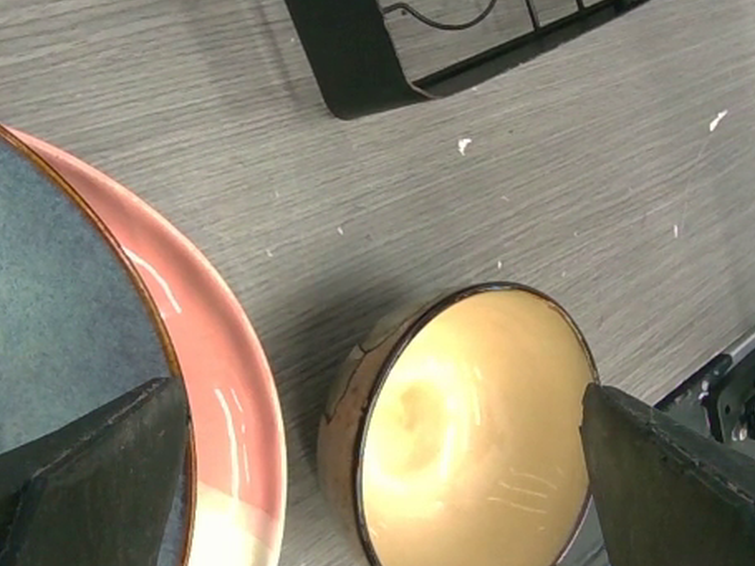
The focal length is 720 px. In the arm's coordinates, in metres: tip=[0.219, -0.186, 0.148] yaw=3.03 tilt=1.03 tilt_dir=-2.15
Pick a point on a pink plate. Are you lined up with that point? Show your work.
Pink plate: at (240, 447)
Where the gripper would land if lowered vertically: (220, 366)
Error right in the image ≈ 0.007 m
Error up in the image ≈ -0.025 m
Image right, in the arm's axes = (cos(yaw), sin(yaw)) = (cos(3.03), sin(3.03)) = (-0.994, 0.111)
Image up, in the arm's axes = (-sin(yaw), cos(yaw)) = (-0.111, -0.994)
Move = error right * image right + error up * image up = 0.007 * (-0.994, 0.111) + (-0.025) * (-0.111, -0.994) = (-0.004, 0.026) m
New position = tip + move = (0.219, -0.186) + (-0.004, 0.026) = (0.215, -0.160) m
Distance to move = sqrt((-0.004)^2 + 0.026^2) = 0.026 m
Lined up (within 0.02 m)? 0.026 >= 0.02, so no
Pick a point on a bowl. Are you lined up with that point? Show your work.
Bowl: at (449, 452)
Where the gripper would land if lowered vertically: (220, 366)
Error right in the image ≈ 0.121 m
Error up in the image ≈ -0.047 m
Image right, in the arm's axes = (cos(yaw), sin(yaw)) = (cos(3.03), sin(3.03)) = (-0.994, 0.111)
Image up, in the arm's axes = (-sin(yaw), cos(yaw)) = (-0.111, -0.994)
Move = error right * image right + error up * image up = 0.121 * (-0.994, 0.111) + (-0.047) * (-0.111, -0.994) = (-0.115, 0.060) m
New position = tip + move = (0.219, -0.186) + (-0.115, 0.060) = (0.104, -0.126) m
Distance to move = sqrt((-0.115)^2 + 0.060^2) = 0.130 m
Lined up (within 0.02 m)? 0.130 >= 0.02, so no
